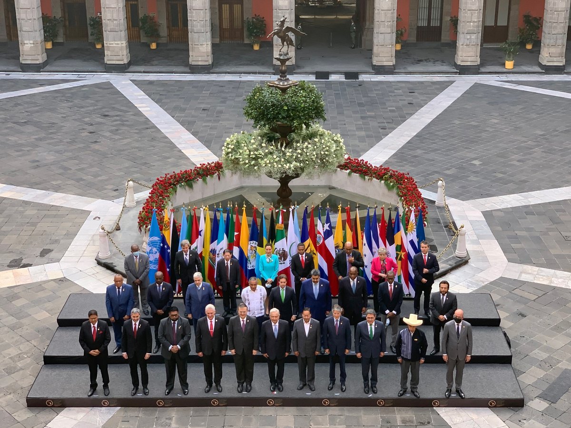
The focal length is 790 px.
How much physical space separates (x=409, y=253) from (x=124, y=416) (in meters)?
6.00

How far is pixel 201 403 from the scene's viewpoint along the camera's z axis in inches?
473

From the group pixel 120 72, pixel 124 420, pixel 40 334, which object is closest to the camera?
pixel 124 420

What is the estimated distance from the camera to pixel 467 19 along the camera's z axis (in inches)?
1254

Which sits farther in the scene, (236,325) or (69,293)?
(69,293)

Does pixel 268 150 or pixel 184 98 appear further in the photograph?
pixel 184 98

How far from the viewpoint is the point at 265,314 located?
13336 mm

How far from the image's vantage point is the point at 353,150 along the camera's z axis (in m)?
23.0

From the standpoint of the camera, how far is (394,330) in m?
13.1

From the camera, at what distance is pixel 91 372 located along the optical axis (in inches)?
470

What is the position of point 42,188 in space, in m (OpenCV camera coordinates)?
(-6.30, -0.67, 20.42)

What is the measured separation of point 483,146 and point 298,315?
40.7 feet

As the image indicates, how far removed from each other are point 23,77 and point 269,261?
22323mm

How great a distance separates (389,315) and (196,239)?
13.7ft

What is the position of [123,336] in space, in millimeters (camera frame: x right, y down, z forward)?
(-2411, 1829, 11758)

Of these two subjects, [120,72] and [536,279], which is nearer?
[536,279]

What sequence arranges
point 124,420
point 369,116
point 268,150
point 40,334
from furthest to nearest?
1. point 369,116
2. point 268,150
3. point 40,334
4. point 124,420

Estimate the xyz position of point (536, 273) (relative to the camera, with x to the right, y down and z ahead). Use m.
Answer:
(5.06, 1.19, 15.88)

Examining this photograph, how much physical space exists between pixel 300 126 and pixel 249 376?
6252 millimetres

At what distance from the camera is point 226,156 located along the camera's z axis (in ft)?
55.4

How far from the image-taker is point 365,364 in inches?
470

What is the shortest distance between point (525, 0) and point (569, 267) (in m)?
23.5

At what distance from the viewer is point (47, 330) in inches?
547
